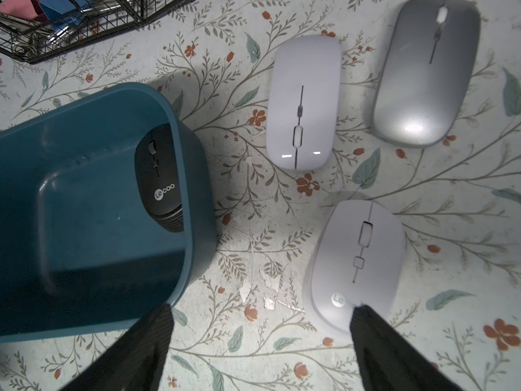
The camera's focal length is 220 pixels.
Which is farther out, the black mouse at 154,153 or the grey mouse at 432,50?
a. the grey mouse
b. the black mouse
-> b. the black mouse
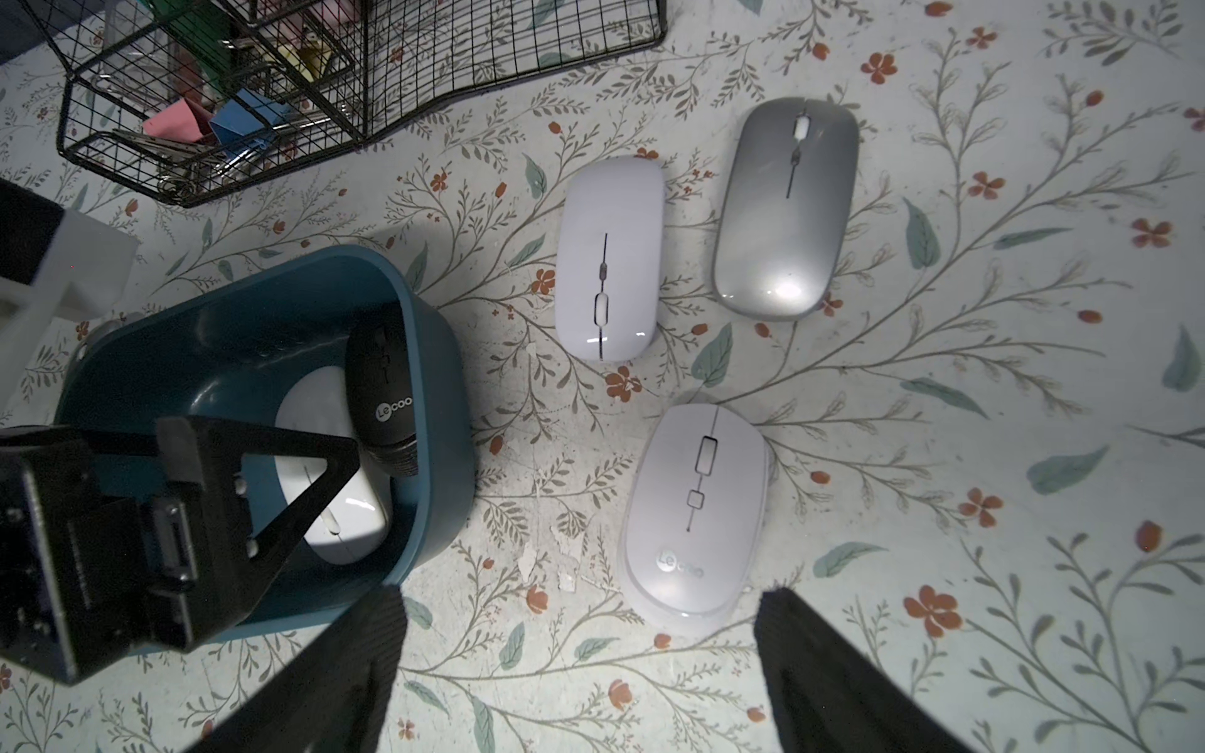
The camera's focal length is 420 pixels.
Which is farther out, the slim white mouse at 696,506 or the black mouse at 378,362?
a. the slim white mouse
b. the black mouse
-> b. the black mouse
